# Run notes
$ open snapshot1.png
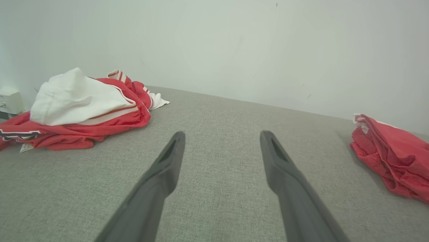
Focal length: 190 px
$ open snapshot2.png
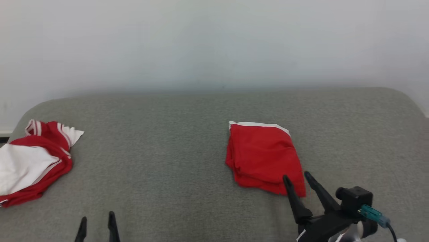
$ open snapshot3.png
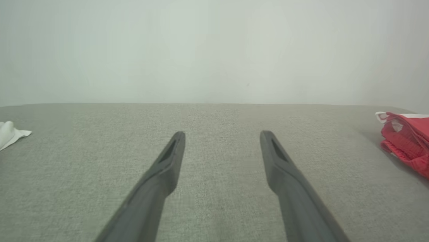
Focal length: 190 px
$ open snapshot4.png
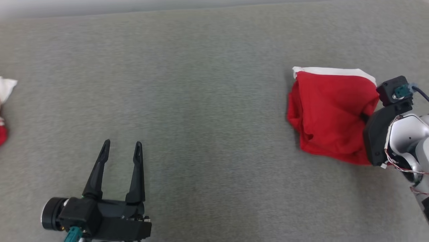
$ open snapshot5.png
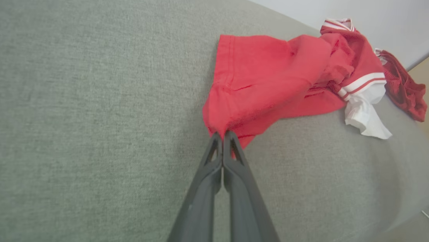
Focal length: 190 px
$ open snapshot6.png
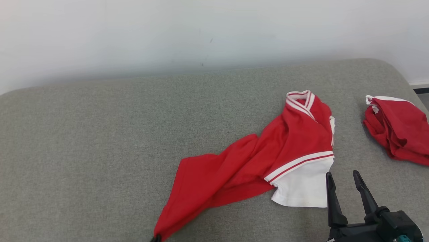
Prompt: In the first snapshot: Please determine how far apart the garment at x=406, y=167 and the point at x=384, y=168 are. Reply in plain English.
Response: Straight-line distance, the garment at x=406, y=167 to the point at x=384, y=168: 3.4 cm.

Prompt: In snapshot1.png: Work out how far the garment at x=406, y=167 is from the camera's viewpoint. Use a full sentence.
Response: The garment at x=406, y=167 is at a depth of 22.6 cm.

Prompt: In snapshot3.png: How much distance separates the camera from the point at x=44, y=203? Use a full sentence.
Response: The point at x=44, y=203 has a depth from the camera of 15.7 cm.

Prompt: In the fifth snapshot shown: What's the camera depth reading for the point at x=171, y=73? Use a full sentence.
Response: The depth of the point at x=171, y=73 is 17.5 cm.

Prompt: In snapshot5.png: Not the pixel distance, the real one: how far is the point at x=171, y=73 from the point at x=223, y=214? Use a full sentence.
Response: The Euclidean distance from the point at x=171, y=73 to the point at x=223, y=214 measures 12.9 cm.

